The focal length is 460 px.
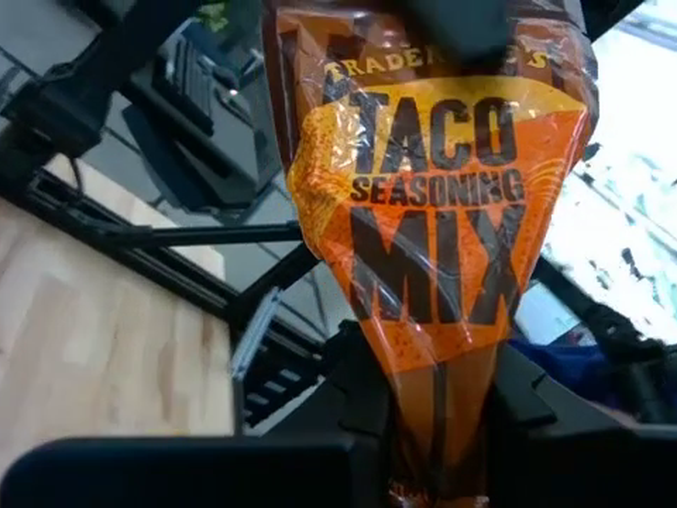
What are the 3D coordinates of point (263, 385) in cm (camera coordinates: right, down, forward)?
(-13.9, 24.7, 86.6)

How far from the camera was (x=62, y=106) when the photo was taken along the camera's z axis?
1.701 feet

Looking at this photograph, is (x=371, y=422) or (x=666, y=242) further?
(x=666, y=242)

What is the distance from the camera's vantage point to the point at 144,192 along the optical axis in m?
2.10

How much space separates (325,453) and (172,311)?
2.267 ft

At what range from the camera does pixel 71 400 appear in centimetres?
46.7

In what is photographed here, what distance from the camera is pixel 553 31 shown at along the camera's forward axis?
90 millimetres

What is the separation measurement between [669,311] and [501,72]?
4252mm

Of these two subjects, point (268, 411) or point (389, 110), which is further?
point (268, 411)

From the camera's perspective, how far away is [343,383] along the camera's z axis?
0.239 feet

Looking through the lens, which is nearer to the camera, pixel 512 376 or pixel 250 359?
pixel 512 376

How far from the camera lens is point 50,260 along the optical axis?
56.2 centimetres

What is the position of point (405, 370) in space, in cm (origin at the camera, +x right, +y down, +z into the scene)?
(1.1, 1.9, 7.4)

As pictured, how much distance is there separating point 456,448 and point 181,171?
1834 mm

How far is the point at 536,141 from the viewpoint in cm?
8.3

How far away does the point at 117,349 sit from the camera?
1.826ft

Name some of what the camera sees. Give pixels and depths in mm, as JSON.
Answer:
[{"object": "orange taco seasoning mix packet", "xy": [435, 212], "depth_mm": 80}]

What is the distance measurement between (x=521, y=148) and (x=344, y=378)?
5.2 centimetres
